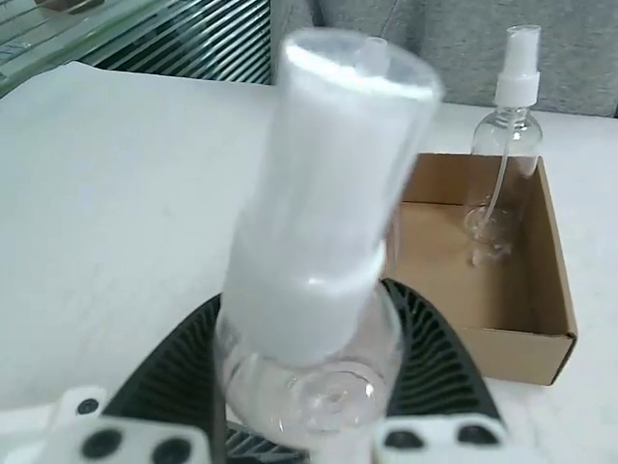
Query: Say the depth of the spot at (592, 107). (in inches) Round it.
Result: 16
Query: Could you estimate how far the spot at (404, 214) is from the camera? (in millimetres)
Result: 362
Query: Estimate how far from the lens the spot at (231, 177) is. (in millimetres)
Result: 438
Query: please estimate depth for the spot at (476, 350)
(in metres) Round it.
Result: 0.24
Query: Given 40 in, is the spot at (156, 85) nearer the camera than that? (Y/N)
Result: Y
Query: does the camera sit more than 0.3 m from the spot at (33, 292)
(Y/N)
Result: Y
